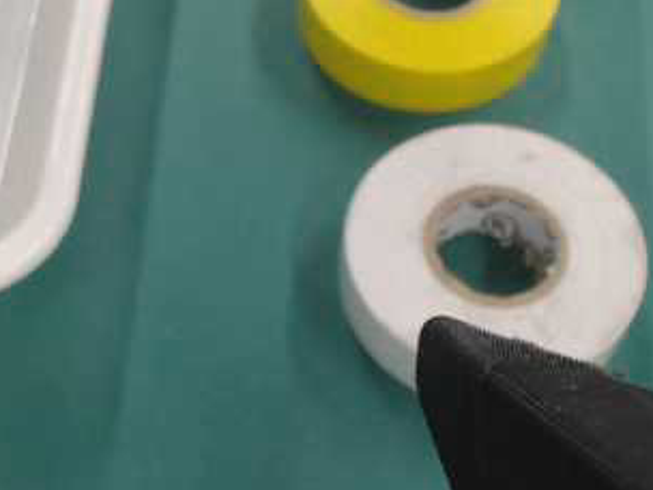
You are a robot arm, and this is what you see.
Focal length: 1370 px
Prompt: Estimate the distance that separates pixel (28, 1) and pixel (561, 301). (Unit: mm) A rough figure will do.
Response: approx. 184 millimeters

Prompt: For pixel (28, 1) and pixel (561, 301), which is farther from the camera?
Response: pixel (28, 1)

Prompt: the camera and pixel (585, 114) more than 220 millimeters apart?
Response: yes

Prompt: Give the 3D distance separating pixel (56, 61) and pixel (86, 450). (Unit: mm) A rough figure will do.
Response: approx. 102 millimeters

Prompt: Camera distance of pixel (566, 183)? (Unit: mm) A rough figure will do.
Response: approx. 370 millimeters

